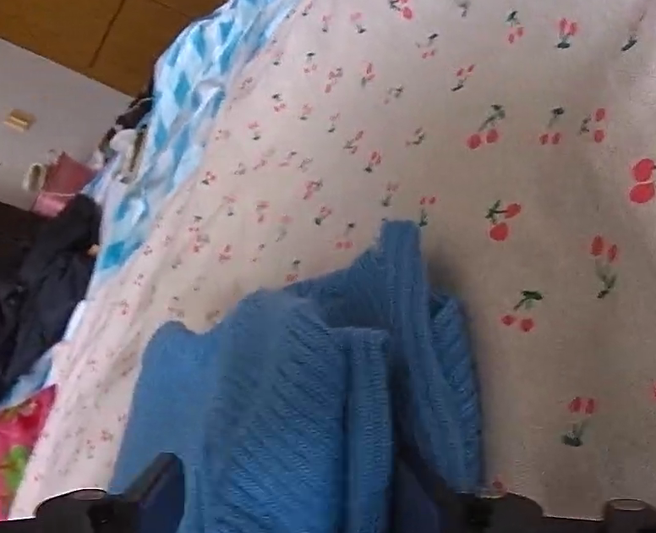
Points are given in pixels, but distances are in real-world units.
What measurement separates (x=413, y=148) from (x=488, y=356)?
10.8cm

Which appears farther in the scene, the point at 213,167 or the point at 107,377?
the point at 107,377

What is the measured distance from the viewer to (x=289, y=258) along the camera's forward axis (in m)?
0.32

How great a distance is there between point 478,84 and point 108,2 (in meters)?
2.22

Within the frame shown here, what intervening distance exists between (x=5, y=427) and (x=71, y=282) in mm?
251

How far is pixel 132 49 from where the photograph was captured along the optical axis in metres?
2.22

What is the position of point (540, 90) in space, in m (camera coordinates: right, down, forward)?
(0.071, -0.059, 0.196)

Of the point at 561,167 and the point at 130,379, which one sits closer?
the point at 561,167

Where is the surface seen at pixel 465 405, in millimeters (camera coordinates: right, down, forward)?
(34, 33, 148)

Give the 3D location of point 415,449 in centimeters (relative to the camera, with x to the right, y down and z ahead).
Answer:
(1.9, 3.9, 13.0)

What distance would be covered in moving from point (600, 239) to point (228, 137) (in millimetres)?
342

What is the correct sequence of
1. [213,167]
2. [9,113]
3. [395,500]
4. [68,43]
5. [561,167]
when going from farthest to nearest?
[68,43]
[9,113]
[213,167]
[561,167]
[395,500]

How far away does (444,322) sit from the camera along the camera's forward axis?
161mm

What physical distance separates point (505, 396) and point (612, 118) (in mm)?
78

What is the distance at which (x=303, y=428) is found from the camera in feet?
0.43

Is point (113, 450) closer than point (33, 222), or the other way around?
point (113, 450)

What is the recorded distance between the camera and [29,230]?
4.827ft

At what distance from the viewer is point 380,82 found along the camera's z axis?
30.3 centimetres

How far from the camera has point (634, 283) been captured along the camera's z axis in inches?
5.36

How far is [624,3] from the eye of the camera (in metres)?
0.15

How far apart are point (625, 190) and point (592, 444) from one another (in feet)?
0.20

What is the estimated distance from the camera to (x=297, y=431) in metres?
0.13

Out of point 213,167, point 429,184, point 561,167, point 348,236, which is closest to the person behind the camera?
point 561,167
